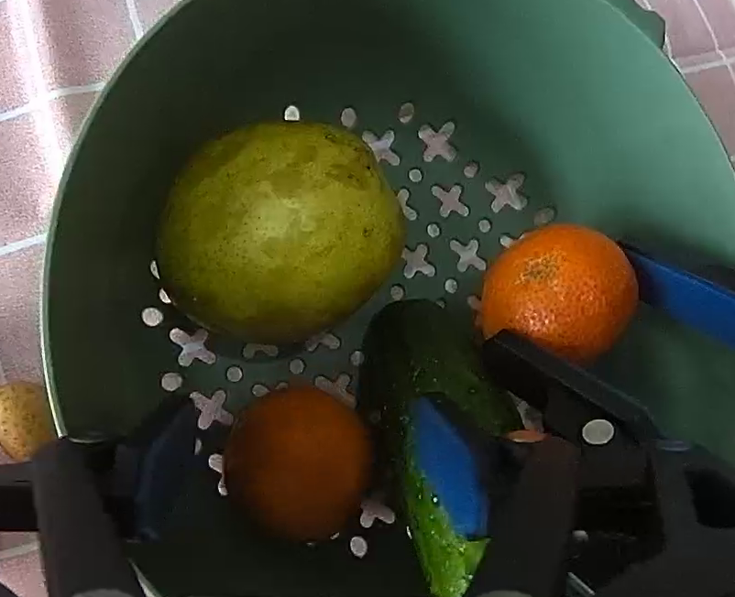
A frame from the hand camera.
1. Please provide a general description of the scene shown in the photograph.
A container with a perforated base holds several pieces of produce and rests on a checked pink surface. Dark gripper parts with blue pads extend into the view from the lower and right-hand sides. A small yellowish-brown object lies outside the container at the left edge.
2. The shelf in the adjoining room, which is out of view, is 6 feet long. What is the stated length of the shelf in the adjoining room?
The stated length of the shelf is 6 feet.
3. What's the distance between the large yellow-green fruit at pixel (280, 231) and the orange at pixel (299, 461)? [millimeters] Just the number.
60
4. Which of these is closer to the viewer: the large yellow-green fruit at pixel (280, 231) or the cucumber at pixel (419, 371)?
large yellow-green fruit
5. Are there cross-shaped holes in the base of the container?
Yes, the base of the container has cross-shaped holes.
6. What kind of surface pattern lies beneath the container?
The container is on a pink surface patterned with pale lines.
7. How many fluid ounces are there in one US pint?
16 fluid ounces
